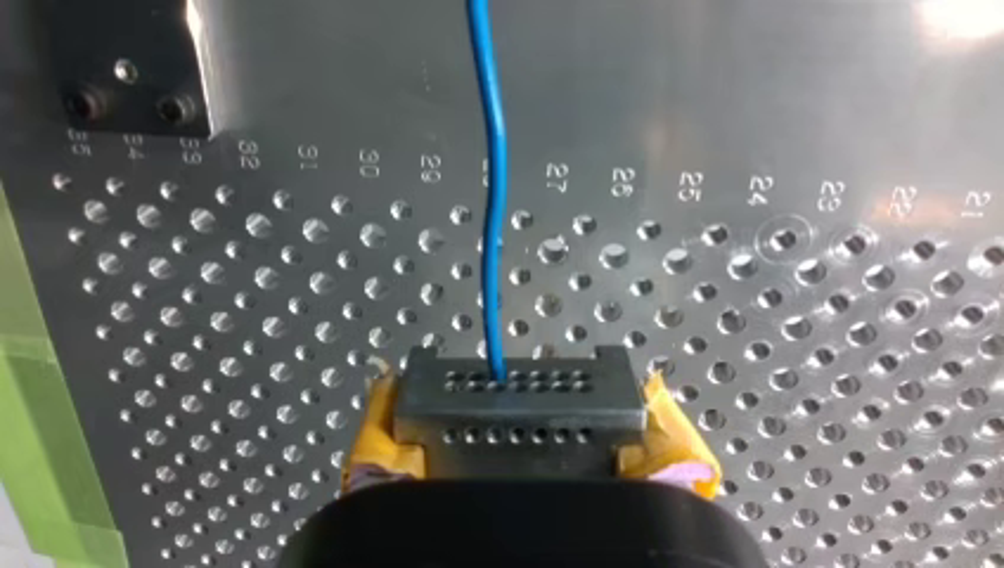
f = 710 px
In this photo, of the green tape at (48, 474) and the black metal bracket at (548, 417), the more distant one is the green tape.
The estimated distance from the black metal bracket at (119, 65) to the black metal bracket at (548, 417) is 186 mm.
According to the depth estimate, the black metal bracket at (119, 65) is 218 mm from the camera.
